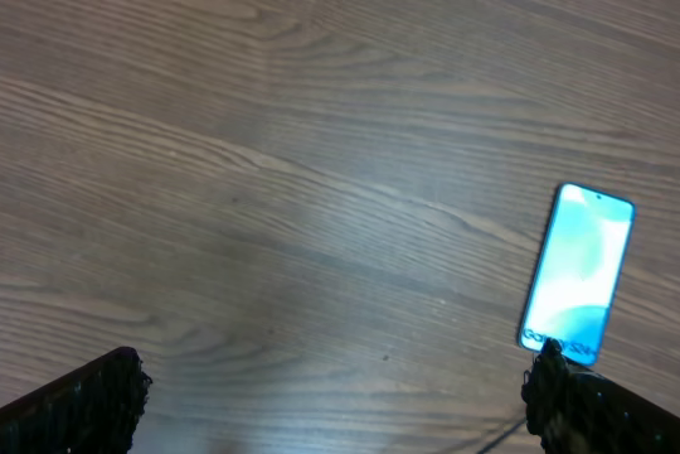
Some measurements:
Depth reading at the phone?
Answer:
37.3 cm
How far is the phone displaced sideways from the gripper fingers?
Answer:
21.1 cm right
